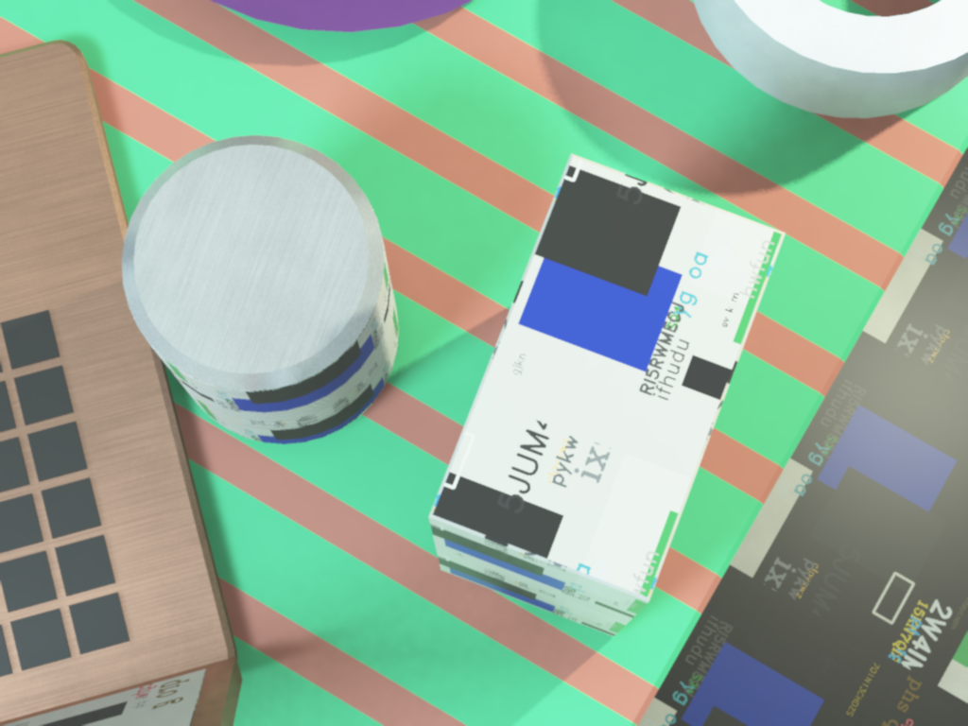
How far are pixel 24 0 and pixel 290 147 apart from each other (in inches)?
6.74

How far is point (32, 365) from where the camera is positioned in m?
0.70

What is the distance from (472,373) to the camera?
0.71 metres

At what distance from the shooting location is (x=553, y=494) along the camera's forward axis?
21.56 inches

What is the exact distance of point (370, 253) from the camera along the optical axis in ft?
1.98

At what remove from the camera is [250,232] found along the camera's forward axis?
0.60 m

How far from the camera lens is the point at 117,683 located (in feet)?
2.22

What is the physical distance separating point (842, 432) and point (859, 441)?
1.2 cm

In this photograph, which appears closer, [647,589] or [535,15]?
[647,589]

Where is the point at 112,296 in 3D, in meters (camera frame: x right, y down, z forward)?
(-0.121, -0.022, 0.701)

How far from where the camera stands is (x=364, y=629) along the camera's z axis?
69.3 cm

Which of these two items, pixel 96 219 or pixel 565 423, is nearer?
pixel 565 423

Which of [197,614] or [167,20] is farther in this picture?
[167,20]

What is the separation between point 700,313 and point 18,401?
0.25 m

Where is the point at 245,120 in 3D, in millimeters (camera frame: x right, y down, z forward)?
(-80, -82, 724)

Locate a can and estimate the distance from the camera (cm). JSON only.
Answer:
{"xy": [264, 287], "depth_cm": 60.1}

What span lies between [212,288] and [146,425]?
4.18 inches

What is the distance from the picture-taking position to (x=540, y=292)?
21.95 inches
